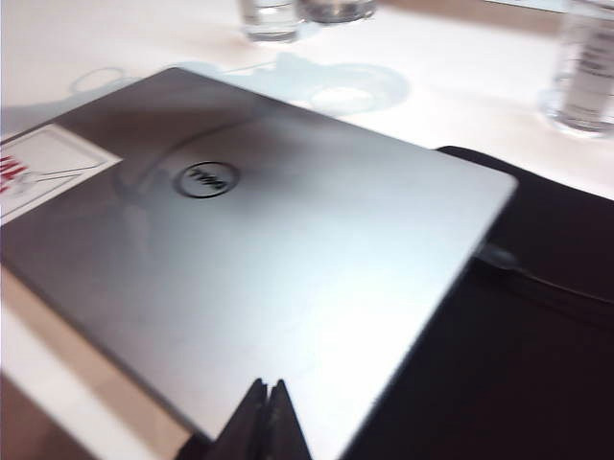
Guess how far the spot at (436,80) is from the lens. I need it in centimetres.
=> Maybe 43.6 cm.
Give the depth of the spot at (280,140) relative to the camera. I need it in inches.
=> I'd say 12.3 in.
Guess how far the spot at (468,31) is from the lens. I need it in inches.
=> 21.2 in from the camera.
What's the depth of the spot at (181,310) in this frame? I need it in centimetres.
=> About 20.3 cm from the camera.
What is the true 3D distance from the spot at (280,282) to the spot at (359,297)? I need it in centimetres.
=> 3.9 cm
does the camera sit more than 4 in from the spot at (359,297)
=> Yes
